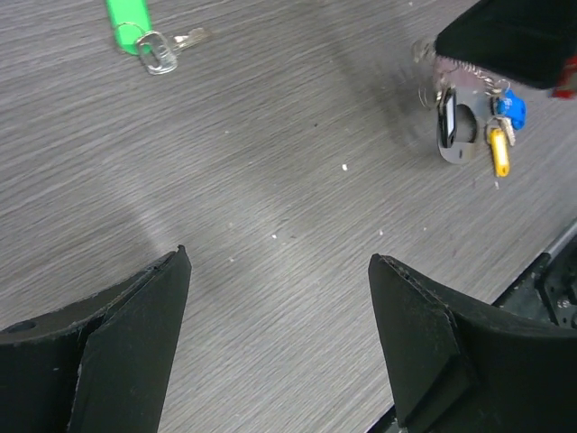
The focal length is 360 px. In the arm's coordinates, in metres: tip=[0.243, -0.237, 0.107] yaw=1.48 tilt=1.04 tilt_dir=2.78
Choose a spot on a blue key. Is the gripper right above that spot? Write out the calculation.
Blue key: pixel (509, 105)
Spot straight below the gripper: (223, 259)
Gap right in the image ≈ 0.271 m
Gap up in the image ≈ 0.145 m
Image right, in the arm's axes = (cos(yaw), sin(yaw)) = (cos(1.48), sin(1.48)) = (0.091, 0.996)
Image up, in the arm's axes = (-sin(yaw), cos(yaw)) = (-0.996, 0.091)
Move = gap right × image right + gap up × image up = 0.271 × (0.091, 0.996) + 0.145 × (-0.996, 0.091) = (-0.120, 0.283) m
Goal = tip + move = (0.243, -0.237) + (-0.120, 0.283) = (0.123, 0.046) m
Distance to move = √((-0.120)² + 0.283²) = 0.307 m
Lined up (within 0.02 m)? 0.307 ≥ 0.02, so no
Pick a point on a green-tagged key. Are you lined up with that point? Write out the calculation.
Green-tagged key: pixel (131, 23)
Spot straight below the gripper: (223, 259)
Gap right in the image ≈ -0.062 m
Gap up in the image ≈ 0.141 m
Image right, in the arm's axes = (cos(yaw), sin(yaw)) = (cos(1.48), sin(1.48)) = (0.091, 0.996)
Image up, in the arm's axes = (-sin(yaw), cos(yaw)) = (-0.996, 0.091)
Move = gap right × image right + gap up × image up = -0.062 × (0.091, 0.996) + 0.141 × (-0.996, 0.091) = (-0.146, -0.049) m
Goal = tip + move = (0.243, -0.237) + (-0.146, -0.049) = (0.097, -0.286) m
Distance to move = √((-0.146)² + (-0.049)²) = 0.154 m
Lined up (within 0.02 m)? 0.154 ≥ 0.02, so no
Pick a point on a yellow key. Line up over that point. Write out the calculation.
Yellow key: pixel (498, 139)
Spot straight below the gripper: (223, 259)
Gap right in the image ≈ 0.266 m
Gap up in the image ≈ 0.115 m
Image right, in the arm's axes = (cos(yaw), sin(yaw)) = (cos(1.48), sin(1.48)) = (0.091, 0.996)
Image up, in the arm's axes = (-sin(yaw), cos(yaw)) = (-0.996, 0.091)
Move = gap right × image right + gap up × image up = 0.266 × (0.091, 0.996) + 0.115 × (-0.996, 0.091) = (-0.090, 0.275) m
Goal = tip + move = (0.243, -0.237) + (-0.090, 0.275) = (0.153, 0.038) m
Distance to move = √((-0.090)² + 0.275²) = 0.289 m
Lined up before moving (within 0.02 m)? 0.289 ≥ 0.02, so no
